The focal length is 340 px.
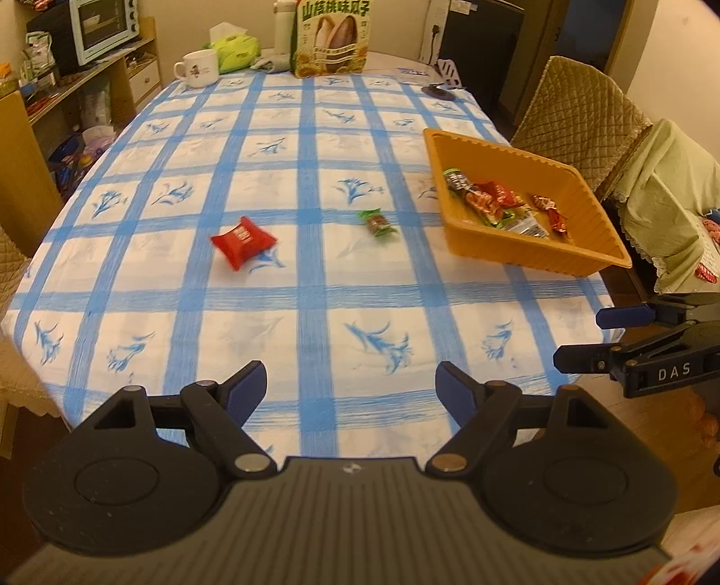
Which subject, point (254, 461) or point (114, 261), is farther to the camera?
point (114, 261)

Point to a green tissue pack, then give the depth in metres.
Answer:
[232,47], 0.674 metres

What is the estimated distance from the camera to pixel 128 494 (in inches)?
1.67

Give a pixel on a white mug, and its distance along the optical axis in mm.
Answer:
[196, 67], 594 mm

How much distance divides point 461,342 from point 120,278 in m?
0.363

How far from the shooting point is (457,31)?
0.902 m

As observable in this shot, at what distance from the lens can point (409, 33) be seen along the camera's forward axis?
45.44 inches

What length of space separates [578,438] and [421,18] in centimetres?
159.4

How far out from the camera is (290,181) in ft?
1.396

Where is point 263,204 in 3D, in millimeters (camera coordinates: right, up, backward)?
(-108, 98, -393)

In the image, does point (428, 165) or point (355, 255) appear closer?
point (355, 255)

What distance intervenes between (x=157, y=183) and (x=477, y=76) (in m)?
1.182

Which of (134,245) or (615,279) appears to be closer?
(134,245)

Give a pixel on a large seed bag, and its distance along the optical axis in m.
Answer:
[331,36], 0.628 m

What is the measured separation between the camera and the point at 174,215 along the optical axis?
370mm

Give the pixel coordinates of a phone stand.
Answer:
(443, 80)

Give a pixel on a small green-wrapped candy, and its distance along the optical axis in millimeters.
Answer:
[378,222], 374 millimeters

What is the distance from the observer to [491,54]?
963mm

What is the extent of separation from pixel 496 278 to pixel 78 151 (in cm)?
137.0

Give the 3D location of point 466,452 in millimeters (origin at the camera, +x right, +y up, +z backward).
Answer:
(24, -36, -62)

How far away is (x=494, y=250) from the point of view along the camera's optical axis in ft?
1.152

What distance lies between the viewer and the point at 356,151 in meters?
0.489

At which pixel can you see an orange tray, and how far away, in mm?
[531,258], 354 mm
